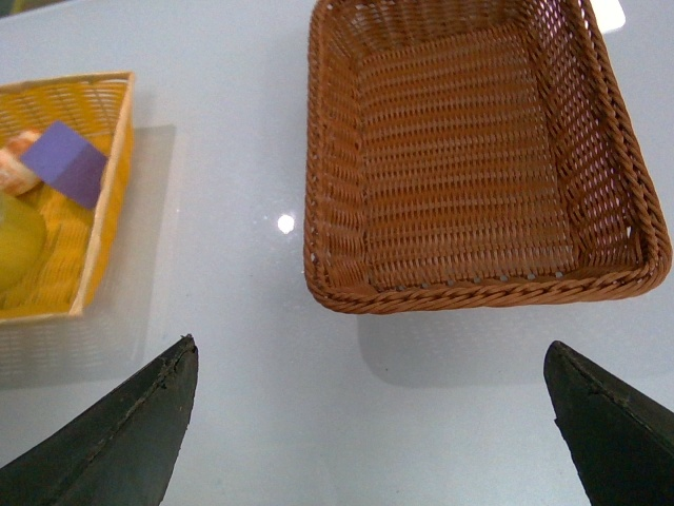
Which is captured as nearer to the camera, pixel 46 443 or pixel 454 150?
pixel 46 443

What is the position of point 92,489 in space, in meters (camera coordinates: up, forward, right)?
(-0.035, 0.063, -0.037)

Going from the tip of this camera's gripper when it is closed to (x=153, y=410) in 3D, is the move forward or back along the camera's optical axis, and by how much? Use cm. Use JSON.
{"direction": "back", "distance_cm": 2.2}

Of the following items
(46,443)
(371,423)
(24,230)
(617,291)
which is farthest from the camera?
(24,230)

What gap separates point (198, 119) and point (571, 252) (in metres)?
0.402

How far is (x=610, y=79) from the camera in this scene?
31.2cm

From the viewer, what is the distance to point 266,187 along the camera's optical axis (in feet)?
1.387

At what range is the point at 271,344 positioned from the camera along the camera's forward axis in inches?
14.32

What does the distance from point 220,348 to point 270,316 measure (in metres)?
0.052

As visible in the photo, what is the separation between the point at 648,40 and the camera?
40.1cm

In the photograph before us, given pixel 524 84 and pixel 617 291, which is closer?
pixel 617 291

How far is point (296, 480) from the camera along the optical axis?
320 mm

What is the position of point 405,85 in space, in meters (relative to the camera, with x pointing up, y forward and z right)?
(0.175, 0.426, 0.070)

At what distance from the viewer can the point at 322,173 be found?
345 mm

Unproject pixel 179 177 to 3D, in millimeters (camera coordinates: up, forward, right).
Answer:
(87, 450, -170)

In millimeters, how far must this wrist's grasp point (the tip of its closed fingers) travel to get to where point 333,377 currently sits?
254

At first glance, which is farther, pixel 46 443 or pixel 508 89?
pixel 508 89

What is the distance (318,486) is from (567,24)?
435 millimetres

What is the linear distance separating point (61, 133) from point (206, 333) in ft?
0.853

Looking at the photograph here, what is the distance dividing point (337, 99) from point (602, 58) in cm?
21.9

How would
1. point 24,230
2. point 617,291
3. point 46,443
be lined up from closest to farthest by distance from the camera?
point 46,443 < point 617,291 < point 24,230

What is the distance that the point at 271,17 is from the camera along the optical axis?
20.20 inches

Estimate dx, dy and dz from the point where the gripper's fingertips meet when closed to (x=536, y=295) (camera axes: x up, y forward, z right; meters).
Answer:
(-0.001, 0.157, 0.115)

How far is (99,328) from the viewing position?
1.309ft

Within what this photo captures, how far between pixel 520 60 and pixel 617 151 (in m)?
0.169

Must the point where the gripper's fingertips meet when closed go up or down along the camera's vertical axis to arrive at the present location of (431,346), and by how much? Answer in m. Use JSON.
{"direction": "down", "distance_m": 0.048}

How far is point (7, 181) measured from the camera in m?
0.456
